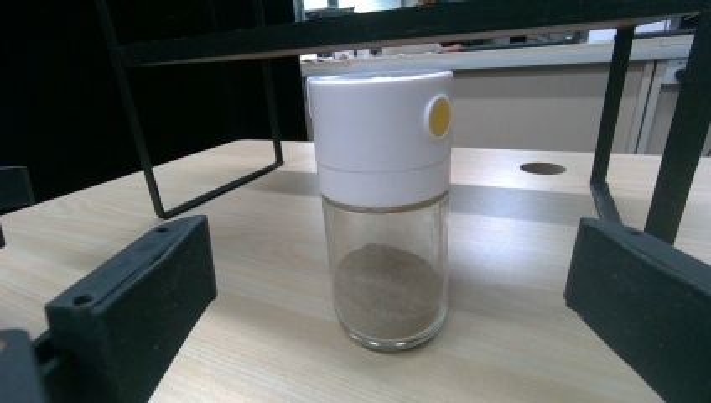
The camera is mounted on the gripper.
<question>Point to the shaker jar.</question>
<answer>(x=384, y=202)</answer>
